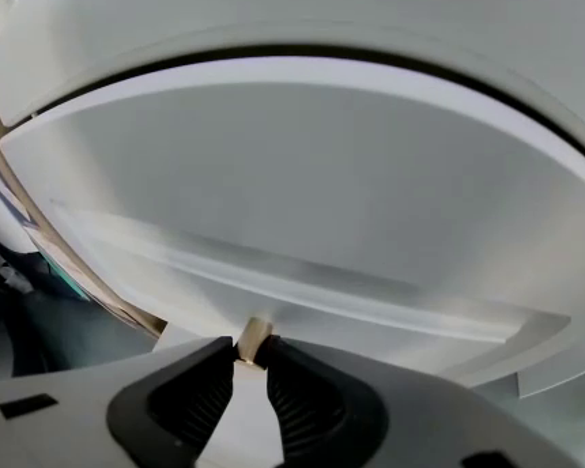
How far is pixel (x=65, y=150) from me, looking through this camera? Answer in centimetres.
roughly 5.5 centimetres

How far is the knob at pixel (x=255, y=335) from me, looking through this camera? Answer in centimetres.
roughly 10.5 centimetres

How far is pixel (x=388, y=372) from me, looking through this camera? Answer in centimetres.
roughly 7.2 centimetres

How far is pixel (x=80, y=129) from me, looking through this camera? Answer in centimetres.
roughly 4.8 centimetres

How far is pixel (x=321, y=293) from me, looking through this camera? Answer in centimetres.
roughly 8.4 centimetres

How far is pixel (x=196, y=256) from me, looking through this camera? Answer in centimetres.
roughly 8.7 centimetres

